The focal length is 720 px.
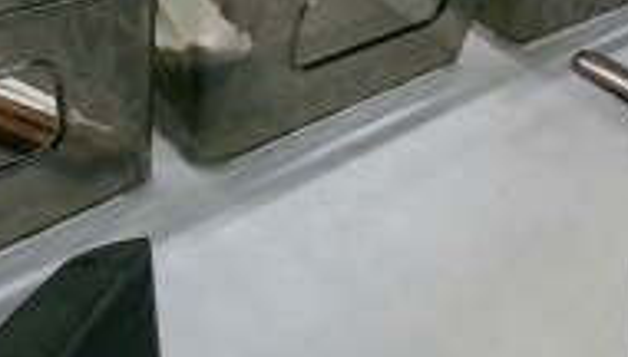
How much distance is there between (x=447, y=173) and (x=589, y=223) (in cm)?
5.8

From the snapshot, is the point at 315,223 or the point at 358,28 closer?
the point at 315,223

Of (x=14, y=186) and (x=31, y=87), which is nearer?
(x=14, y=186)

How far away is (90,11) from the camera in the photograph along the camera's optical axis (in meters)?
0.185

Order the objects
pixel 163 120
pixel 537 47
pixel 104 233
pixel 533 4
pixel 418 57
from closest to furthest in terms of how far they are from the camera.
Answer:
pixel 104 233 → pixel 163 120 → pixel 418 57 → pixel 533 4 → pixel 537 47

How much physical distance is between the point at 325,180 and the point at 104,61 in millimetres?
95

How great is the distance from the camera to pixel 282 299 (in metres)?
0.220

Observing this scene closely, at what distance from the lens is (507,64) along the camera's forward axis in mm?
345

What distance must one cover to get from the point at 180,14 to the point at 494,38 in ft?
0.629

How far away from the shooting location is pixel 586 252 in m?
0.258

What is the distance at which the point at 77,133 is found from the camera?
207 millimetres

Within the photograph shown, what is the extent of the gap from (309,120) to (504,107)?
9.5 cm

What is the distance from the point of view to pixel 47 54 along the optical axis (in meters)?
0.184

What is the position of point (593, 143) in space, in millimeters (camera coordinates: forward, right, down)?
(311, 122, -15)

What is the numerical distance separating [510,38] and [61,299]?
0.310 m

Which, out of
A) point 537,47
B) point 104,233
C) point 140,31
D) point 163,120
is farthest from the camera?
point 537,47

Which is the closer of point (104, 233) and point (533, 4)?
point (104, 233)

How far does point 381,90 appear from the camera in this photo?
0.303 metres

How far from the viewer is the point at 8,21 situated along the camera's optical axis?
17.1cm

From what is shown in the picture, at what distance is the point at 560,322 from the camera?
0.232 m

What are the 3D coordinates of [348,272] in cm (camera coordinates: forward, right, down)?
(23.2, 1.2, 3.1)

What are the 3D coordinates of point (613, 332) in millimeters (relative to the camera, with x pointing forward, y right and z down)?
(233, 100, 51)

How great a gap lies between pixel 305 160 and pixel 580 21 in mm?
197
